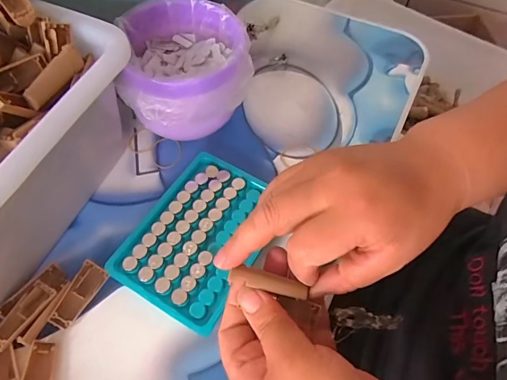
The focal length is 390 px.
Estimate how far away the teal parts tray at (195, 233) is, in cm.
31.8
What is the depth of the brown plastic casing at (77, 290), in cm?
29.4
